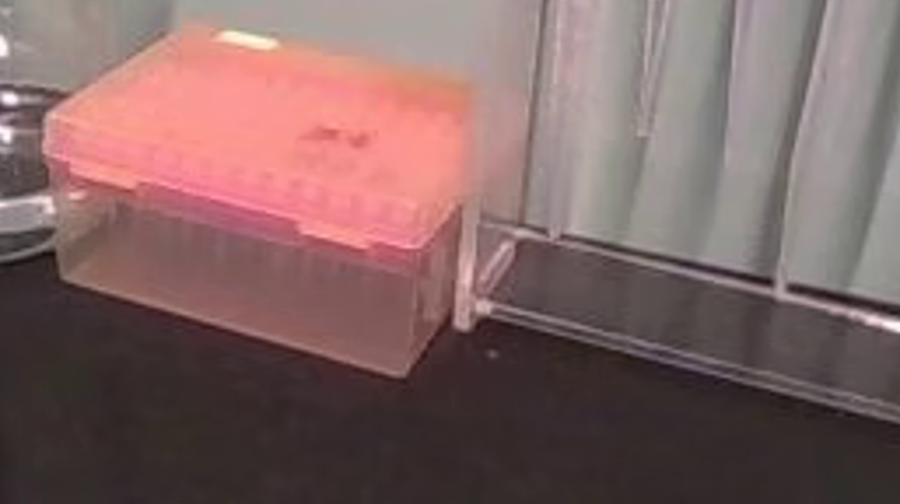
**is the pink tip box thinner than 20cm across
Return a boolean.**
True

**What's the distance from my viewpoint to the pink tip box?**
The camera is 37.0cm from the pink tip box.

